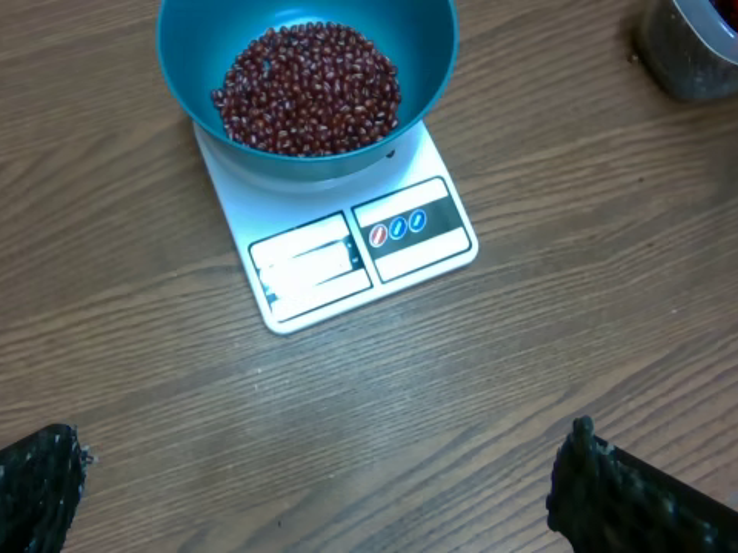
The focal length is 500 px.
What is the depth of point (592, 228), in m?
0.357
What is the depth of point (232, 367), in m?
0.326
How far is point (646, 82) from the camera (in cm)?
39.0
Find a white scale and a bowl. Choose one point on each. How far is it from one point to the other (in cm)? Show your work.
White scale: at (346, 238), depth ≈ 33.0 cm
Bowl: at (206, 28), depth ≈ 31.0 cm
Gap in the image plane ≈ 15.7 cm
Depth gap = 33.0 - 31.0 = 2.0 cm
Distance = √(gap in the image plane² + depth gap²) = √(15.7² + 2.0²) = 15.8 cm
